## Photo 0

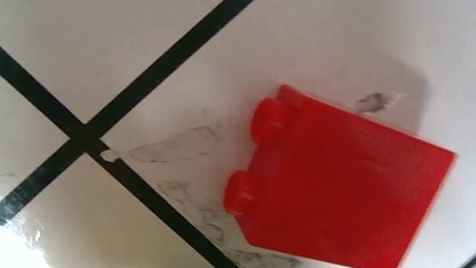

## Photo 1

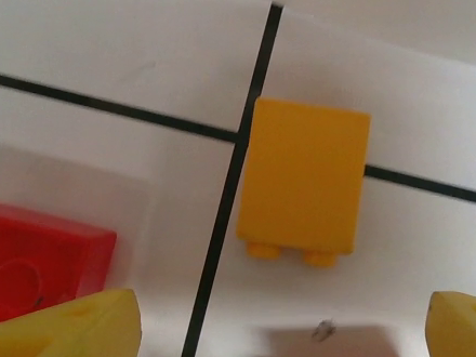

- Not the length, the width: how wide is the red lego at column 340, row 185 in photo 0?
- 4.1 centimetres.
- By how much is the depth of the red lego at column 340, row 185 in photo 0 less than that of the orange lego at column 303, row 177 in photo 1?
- 2.1 centimetres.
